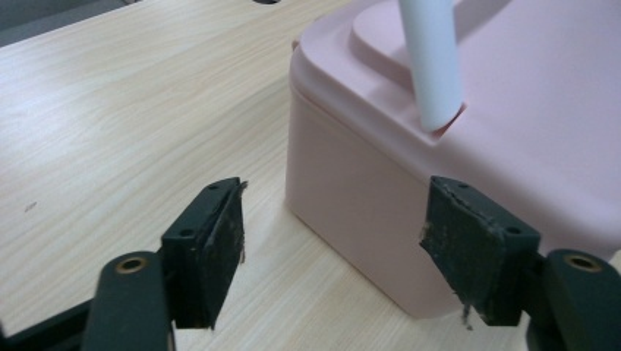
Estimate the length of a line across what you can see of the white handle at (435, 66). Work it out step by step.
True span ≈ 1.7 cm
Opposite edges: (410, 69), (458, 64)
Apparent span = √((458 - 410)² + (69 - 64)²) = 48 px
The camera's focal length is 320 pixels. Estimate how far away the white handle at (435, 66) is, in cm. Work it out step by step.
Distance from the camera = focal length × true span / apparent span = 320 × 1.7 / 48 = 11.3 cm
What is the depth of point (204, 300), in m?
0.070
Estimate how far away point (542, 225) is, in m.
0.109
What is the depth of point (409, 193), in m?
0.146
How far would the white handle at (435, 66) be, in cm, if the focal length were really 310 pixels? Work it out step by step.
Distance from the camera = focal length × true span / apparent span = 310 × 1.7 / 48 = 11.0 cm
